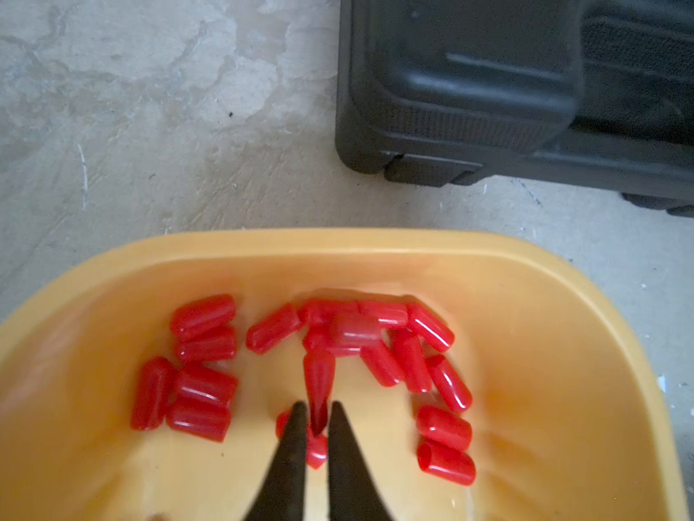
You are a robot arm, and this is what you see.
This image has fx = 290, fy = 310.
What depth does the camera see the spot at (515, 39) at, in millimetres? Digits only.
88
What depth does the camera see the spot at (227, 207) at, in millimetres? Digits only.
125
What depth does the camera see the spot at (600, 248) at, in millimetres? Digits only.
169
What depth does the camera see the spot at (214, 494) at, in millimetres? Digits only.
108
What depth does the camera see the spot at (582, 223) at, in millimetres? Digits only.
168
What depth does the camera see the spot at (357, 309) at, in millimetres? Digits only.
119
